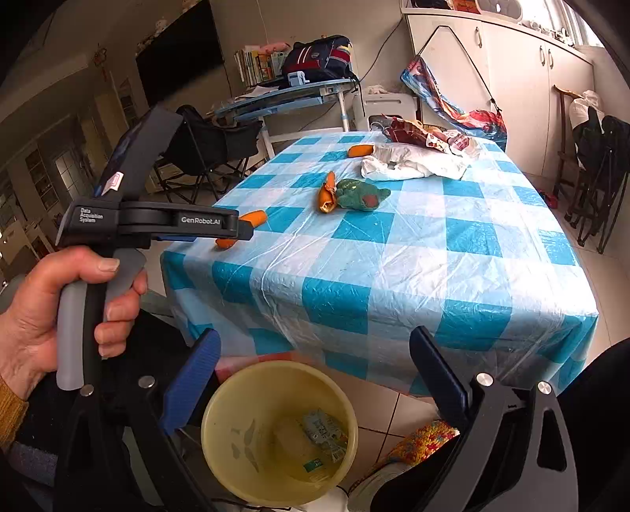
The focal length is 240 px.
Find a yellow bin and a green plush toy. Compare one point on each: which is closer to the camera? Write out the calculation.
Yellow bin: at (241, 414), depth ≈ 33.6 cm
Green plush toy: at (355, 194), depth ≈ 24.5 cm
Depths: 24.5 < 33.6
Closer to the camera: green plush toy
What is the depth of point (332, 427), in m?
0.408
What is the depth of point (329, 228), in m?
0.246
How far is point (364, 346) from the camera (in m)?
0.214
